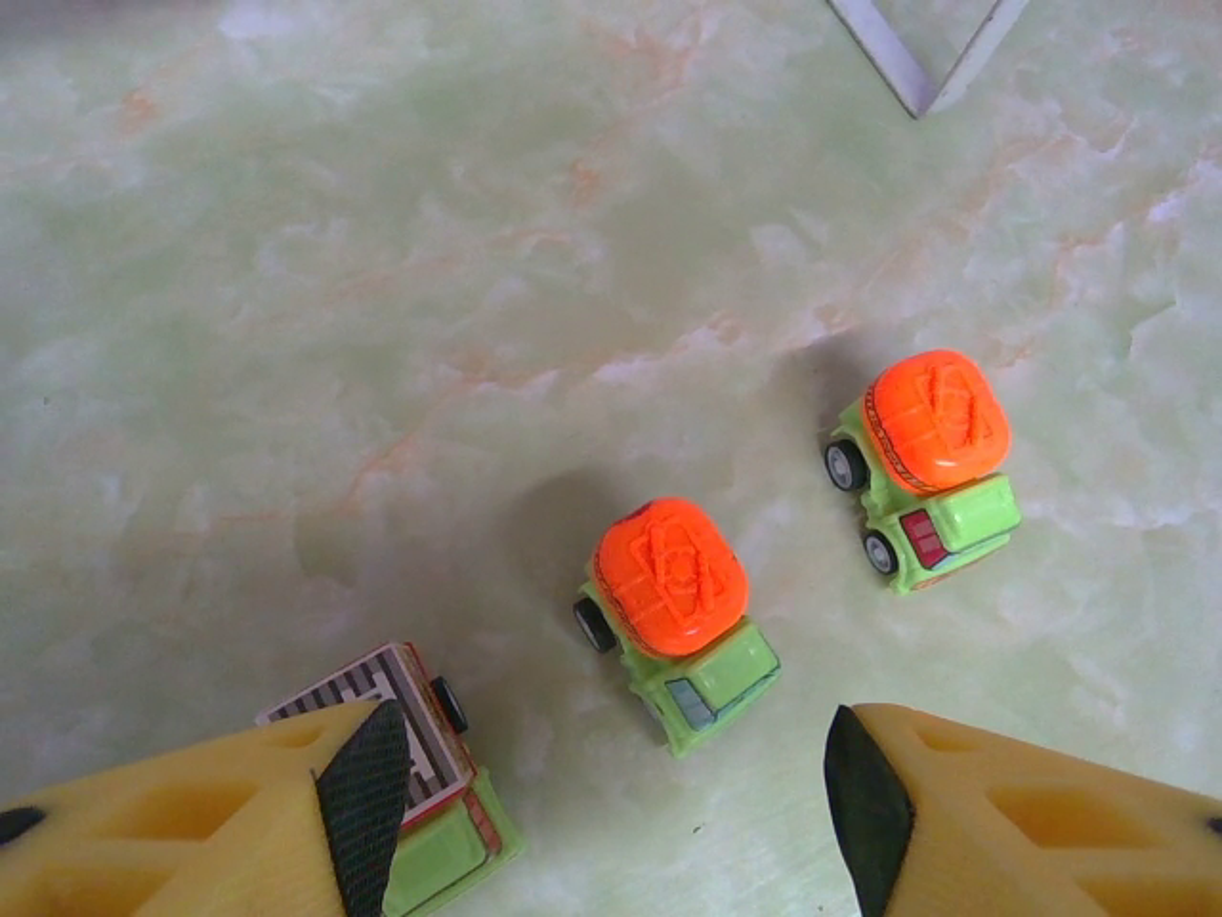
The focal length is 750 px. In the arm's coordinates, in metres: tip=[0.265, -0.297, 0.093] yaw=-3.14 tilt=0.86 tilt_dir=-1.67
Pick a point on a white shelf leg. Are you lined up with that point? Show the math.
White shelf leg: at (892, 56)
Spot straight below the gripper: (579, 705)
Gap right in the image ≈ 0.090 m
Gap up in the image ≈ 0.193 m
Image right, in the arm's axes = (cos(yaw), sin(yaw)) = (cos(-3.14), sin(-3.14)) = (-1.000, -0.002)
Image up, in the arm's axes = (-sin(yaw), cos(yaw)) = (0.002, -1.000)
Move = gap right × image right + gap up × image up = 0.090 × (-1.000, -0.002) + 0.193 × (0.002, -1.000) = (-0.090, -0.193) m
Goal = tip + move = (0.265, -0.297) + (-0.090, -0.193) = (0.175, -0.490) m
Distance to move = √((-0.090)² + (-0.193)²) = 0.213 m
Lined up (within 0.02 m)? 0.213 ≥ 0.02, so no
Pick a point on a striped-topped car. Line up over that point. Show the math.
Striped-topped car: at (432, 734)
Spot straight below the gripper: (579, 705)
Gap right in the image ≈ -0.028 m
Gap up in the image ≈ -0.006 m
Image right, in the arm's axes = (cos(yaw), sin(yaw)) = (cos(-3.14), sin(-3.14)) = (-1.000, -0.002)
Image up, in the arm's axes = (-sin(yaw), cos(yaw)) = (0.002, -1.000)
Move = gap right × image right + gap up × image up = -0.028 × (-1.000, -0.002) + (-0.006) × (0.002, -1.000) = (0.028, 0.006) m
Goal = tip + move = (0.265, -0.297) + (0.028, 0.006) = (0.293, -0.291) m
Distance to move = √(0.028² + 0.006²) = 0.029 m
Lined up to begin with (within 0.02 m)? 0.029 ≥ 0.02, so no
